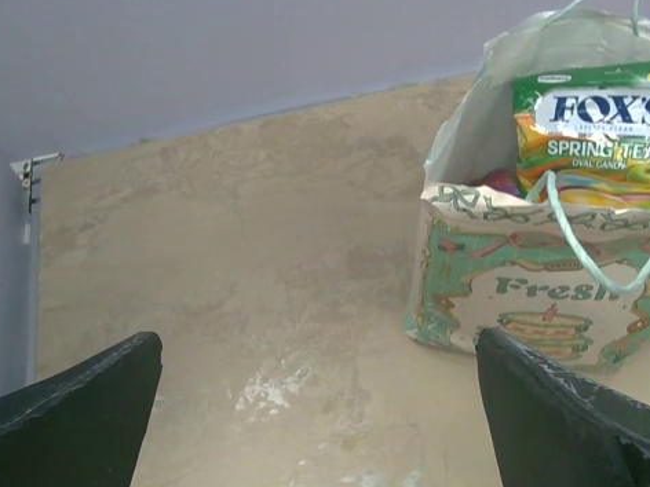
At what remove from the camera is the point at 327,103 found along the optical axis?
69.0 cm

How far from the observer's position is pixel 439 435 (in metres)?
0.48

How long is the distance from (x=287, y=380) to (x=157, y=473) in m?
0.14

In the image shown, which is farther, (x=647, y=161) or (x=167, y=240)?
(x=167, y=240)

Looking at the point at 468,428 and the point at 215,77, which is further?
the point at 215,77

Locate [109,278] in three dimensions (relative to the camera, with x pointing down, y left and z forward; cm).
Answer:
(3.8, 23.0, 58.0)

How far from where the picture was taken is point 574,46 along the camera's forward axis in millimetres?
398

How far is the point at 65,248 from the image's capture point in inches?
23.75

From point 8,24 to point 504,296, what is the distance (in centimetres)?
53.2

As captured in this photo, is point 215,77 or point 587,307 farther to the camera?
point 215,77

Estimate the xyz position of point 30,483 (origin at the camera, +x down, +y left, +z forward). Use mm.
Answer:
(39, 47, 87)

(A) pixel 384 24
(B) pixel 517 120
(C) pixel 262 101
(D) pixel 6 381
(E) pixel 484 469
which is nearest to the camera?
(B) pixel 517 120

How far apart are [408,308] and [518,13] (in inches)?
16.08

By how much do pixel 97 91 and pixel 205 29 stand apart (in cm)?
14.8

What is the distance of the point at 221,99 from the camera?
2.206 ft

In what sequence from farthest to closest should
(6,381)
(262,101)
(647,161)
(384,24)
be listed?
(262,101) → (384,24) → (6,381) → (647,161)

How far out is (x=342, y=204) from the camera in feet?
2.00

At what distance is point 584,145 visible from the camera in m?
0.38

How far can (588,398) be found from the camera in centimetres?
9.1

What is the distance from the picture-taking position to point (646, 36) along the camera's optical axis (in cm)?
36.8

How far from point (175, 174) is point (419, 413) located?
39.1 cm

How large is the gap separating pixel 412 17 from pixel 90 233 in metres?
0.45

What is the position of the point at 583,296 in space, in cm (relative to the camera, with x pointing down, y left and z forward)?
(3.7, -18.0, 36.4)
